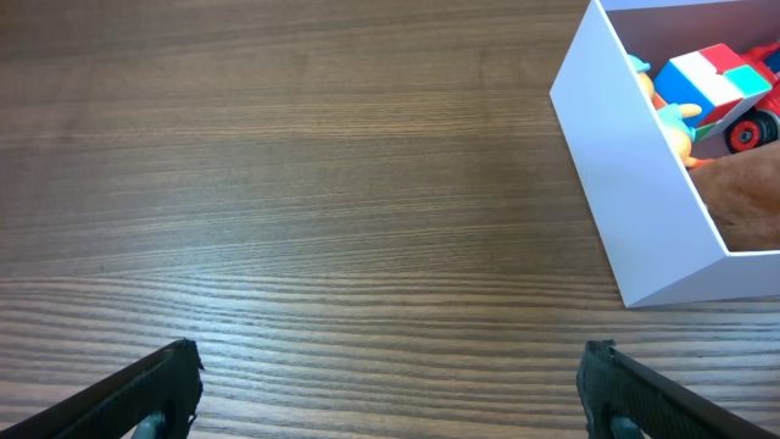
The remaining forward travel before the fingers are even with the red toy truck is 21.8cm.
Measured sideways from the fingers, the position of the red toy truck is 26.6cm right.
In the wrist camera image, the vertical offset of the red toy truck from the gripper's pointing line is 0.3cm up.
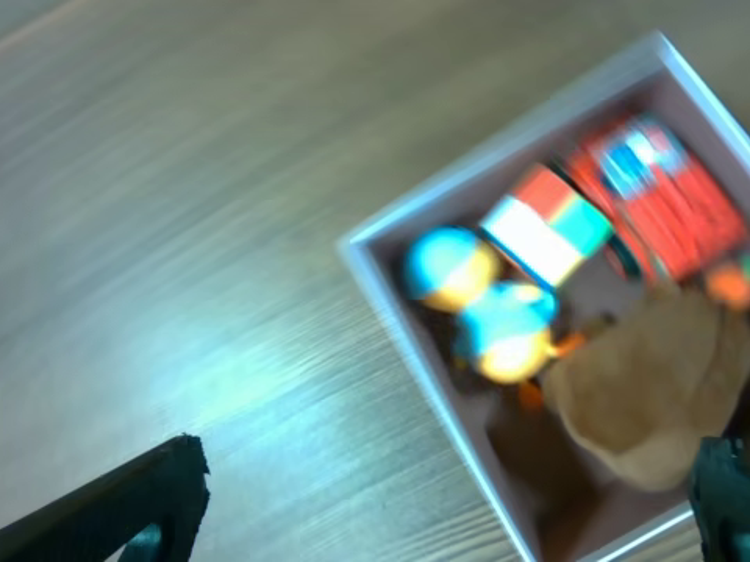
The remaining forward travel before the fingers are even with the brown plush toy is 12.9cm.
Measured sideways from the fingers, the position of the brown plush toy is 9.5cm right.
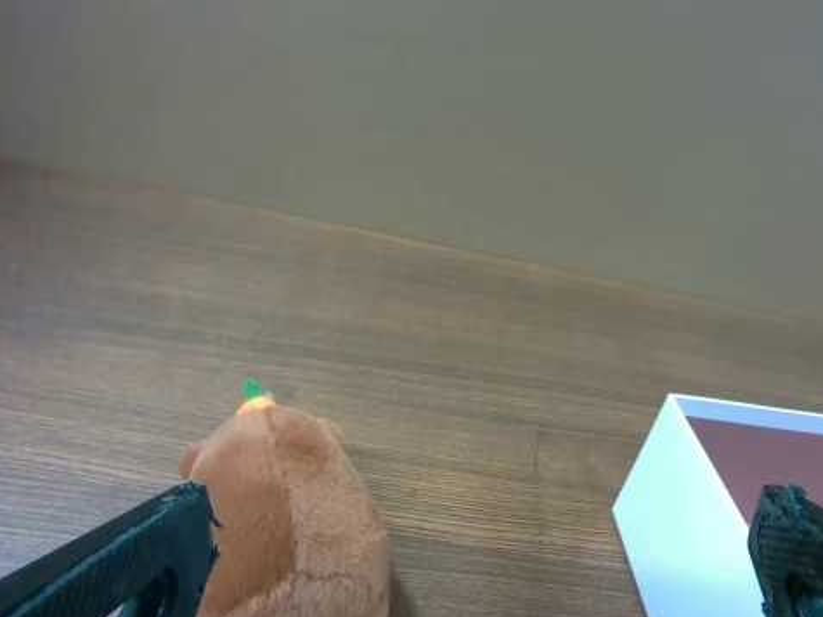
The remaining forward travel before the fingers are even with the brown plush toy is 6.2cm.
Measured sideways from the fingers, the position of the brown plush toy is 6.1cm left.
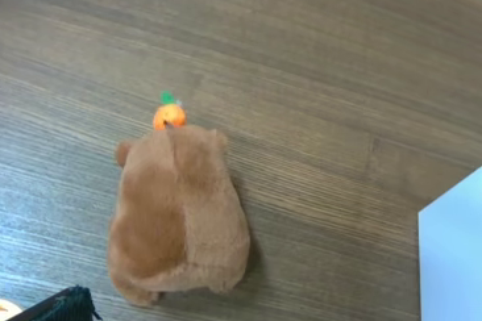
The remaining forward travel before the fingers are even with the brown plush toy is 10.7cm.
Measured sideways from the fingers, the position of the brown plush toy is 6.3cm left.
